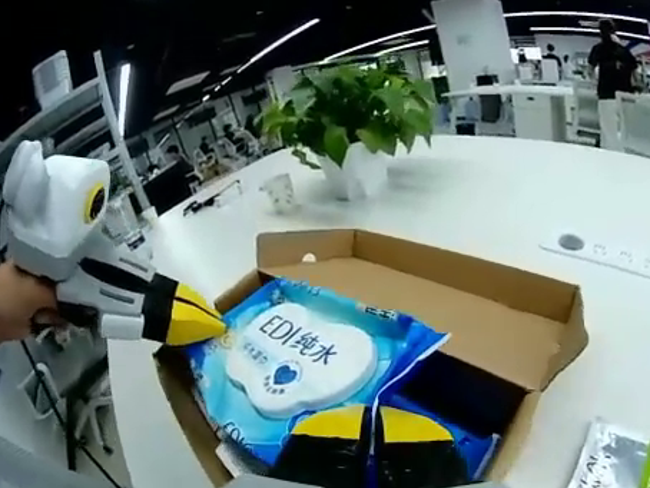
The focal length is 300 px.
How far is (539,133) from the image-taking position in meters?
2.21

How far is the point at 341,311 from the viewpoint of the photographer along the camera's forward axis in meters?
0.18

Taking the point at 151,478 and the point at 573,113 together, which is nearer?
the point at 151,478

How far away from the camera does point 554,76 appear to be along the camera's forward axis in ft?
10.87

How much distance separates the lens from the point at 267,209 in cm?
81.2

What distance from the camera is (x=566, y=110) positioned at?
214.6cm

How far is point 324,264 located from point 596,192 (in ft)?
1.72

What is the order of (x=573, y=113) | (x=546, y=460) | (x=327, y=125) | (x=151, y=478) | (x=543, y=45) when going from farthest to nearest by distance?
(x=543, y=45) → (x=573, y=113) → (x=327, y=125) → (x=151, y=478) → (x=546, y=460)

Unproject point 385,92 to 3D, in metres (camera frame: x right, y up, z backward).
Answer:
(0.103, 0.283, -0.503)

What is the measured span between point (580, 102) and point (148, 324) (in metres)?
3.12

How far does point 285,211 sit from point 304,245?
37.3cm

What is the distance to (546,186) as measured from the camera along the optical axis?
46.9 cm

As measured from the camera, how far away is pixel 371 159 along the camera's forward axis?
2.036ft

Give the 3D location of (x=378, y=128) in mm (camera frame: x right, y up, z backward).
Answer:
(96, 221, -538)

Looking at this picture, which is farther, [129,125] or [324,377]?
[129,125]

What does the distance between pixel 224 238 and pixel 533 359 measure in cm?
71.3

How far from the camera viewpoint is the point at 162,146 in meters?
5.42

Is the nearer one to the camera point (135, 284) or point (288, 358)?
point (288, 358)

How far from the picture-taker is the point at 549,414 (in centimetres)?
16.1

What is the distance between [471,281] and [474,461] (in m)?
0.20

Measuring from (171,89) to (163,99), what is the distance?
1.312ft

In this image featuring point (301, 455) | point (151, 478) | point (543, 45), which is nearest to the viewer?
point (301, 455)

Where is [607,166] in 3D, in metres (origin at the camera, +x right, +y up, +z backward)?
(0.663, 0.207, -0.472)
